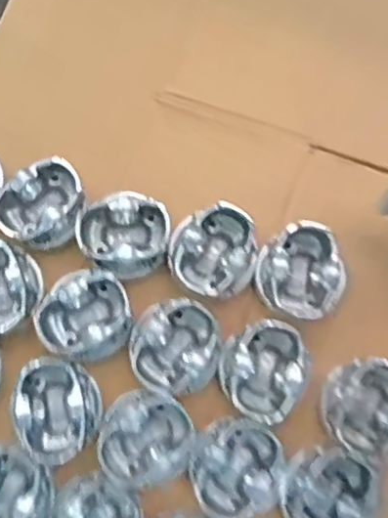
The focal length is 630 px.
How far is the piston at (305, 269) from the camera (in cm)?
58.0
